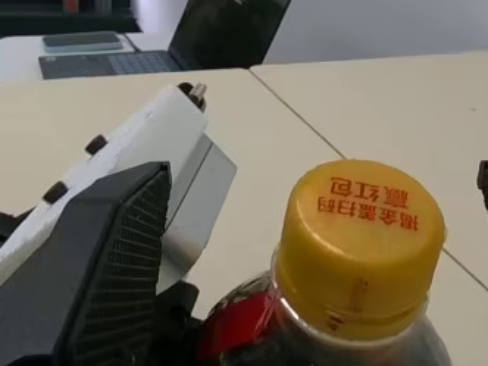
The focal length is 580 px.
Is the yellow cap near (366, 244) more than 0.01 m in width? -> yep
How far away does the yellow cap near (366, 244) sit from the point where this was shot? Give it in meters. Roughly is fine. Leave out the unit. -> 0.09
